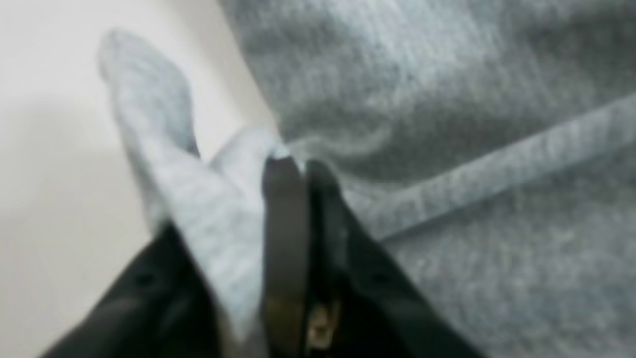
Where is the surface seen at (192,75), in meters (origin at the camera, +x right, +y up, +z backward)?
(-0.044, 0.035, -0.183)

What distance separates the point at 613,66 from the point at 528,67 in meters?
0.019

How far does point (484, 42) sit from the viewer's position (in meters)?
0.153

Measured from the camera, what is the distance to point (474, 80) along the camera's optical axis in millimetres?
151

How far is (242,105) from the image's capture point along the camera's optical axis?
7.10 inches

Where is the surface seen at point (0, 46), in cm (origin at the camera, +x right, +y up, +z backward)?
(-12.6, 5.3, -20.5)

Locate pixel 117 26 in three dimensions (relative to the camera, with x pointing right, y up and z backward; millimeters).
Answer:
(-70, 53, -185)

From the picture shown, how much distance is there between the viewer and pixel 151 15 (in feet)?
0.591

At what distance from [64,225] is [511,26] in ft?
0.628

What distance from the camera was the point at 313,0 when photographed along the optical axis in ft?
0.521

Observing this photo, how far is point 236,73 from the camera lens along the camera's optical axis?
0.582 ft

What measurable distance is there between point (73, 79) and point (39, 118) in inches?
1.07

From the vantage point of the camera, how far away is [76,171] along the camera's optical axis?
0.215 meters

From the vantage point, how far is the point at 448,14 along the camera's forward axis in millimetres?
156

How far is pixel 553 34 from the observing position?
0.148 meters
